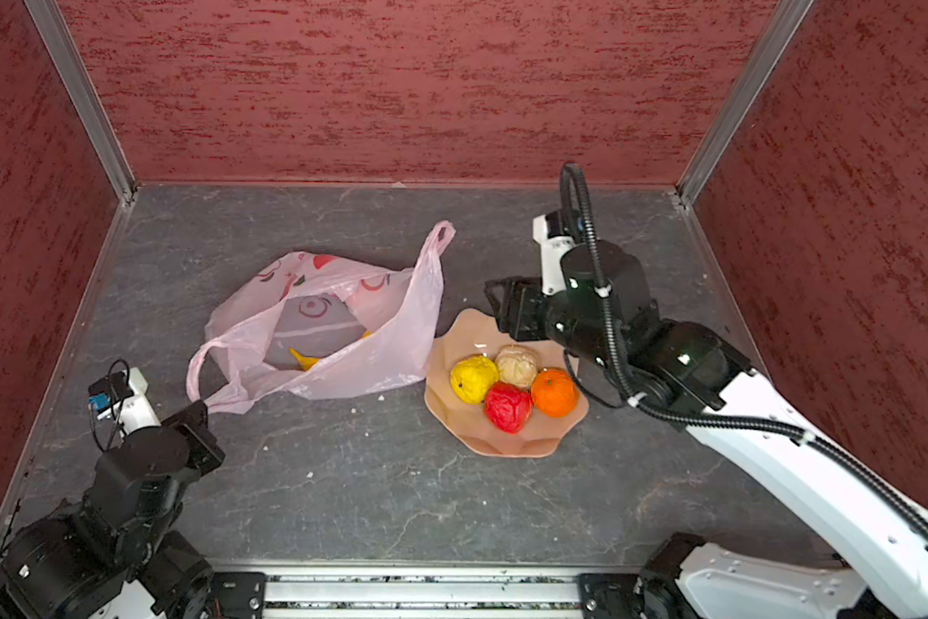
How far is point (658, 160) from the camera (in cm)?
122.7
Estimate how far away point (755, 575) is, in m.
0.573
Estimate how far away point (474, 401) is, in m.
0.896
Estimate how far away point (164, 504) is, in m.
0.520
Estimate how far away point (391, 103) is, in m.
1.106
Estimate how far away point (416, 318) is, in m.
0.822
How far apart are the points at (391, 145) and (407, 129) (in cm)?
5.2
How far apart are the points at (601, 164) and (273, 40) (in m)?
0.705
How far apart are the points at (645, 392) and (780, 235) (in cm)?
69.1
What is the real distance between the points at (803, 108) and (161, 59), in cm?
107.9
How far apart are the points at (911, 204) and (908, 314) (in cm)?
14.2
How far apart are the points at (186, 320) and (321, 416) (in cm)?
30.4
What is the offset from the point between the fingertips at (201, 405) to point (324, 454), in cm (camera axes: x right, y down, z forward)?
13.4, 12.0, 16.6
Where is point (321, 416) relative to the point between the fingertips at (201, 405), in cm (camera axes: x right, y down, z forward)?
12.7, 7.3, 19.9
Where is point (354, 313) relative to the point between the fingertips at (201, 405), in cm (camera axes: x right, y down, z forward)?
17.4, -7.9, 26.2
